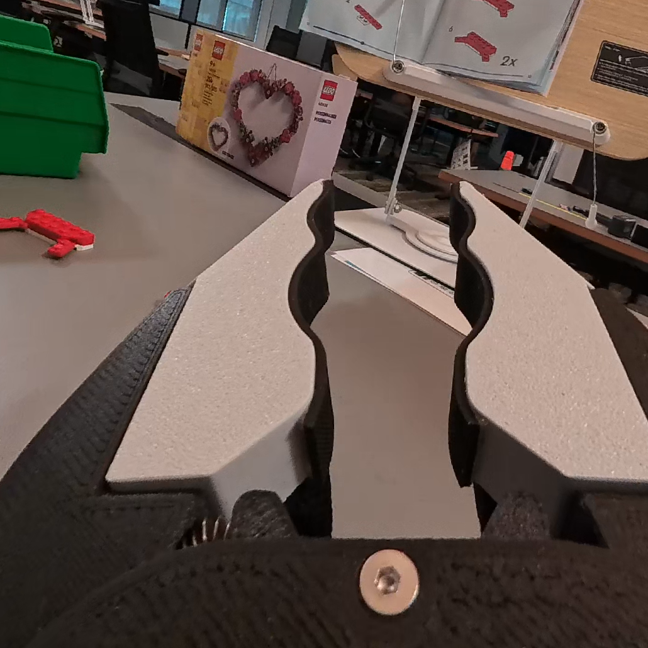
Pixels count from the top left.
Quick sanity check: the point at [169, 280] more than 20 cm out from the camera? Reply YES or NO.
YES.
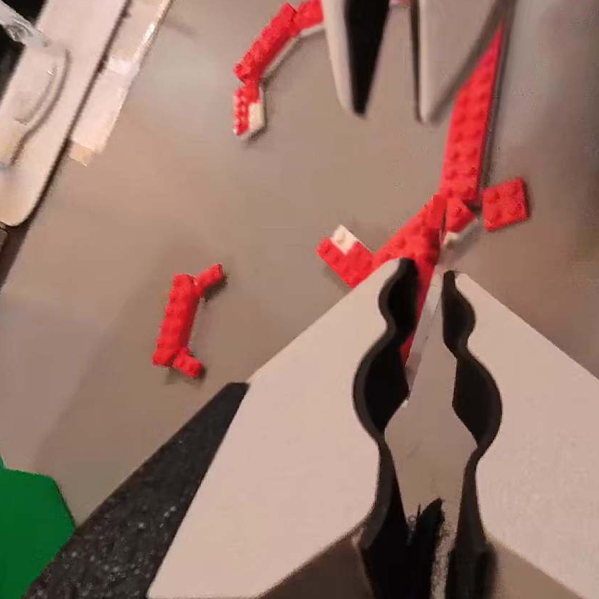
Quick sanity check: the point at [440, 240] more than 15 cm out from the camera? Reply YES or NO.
YES.
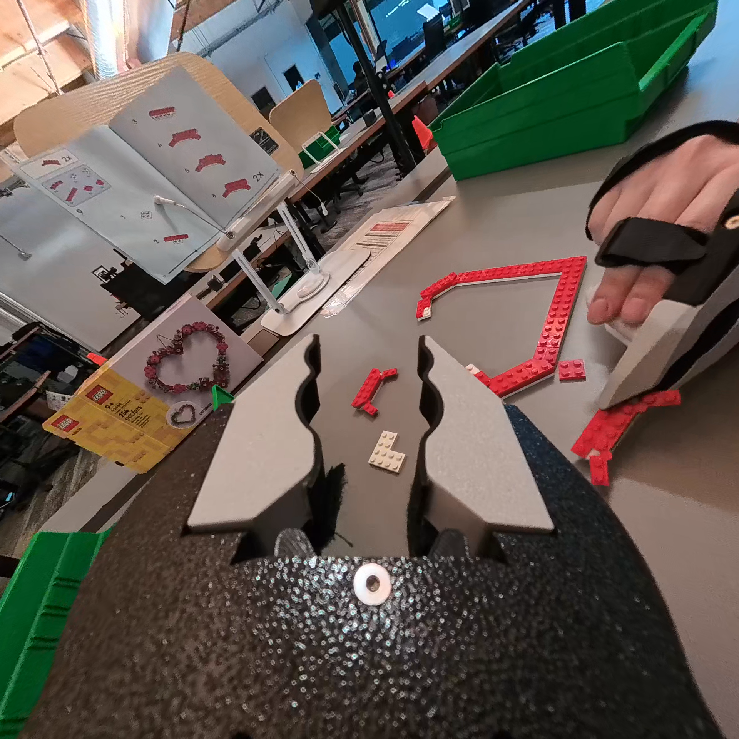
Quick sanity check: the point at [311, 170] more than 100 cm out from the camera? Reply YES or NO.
YES.
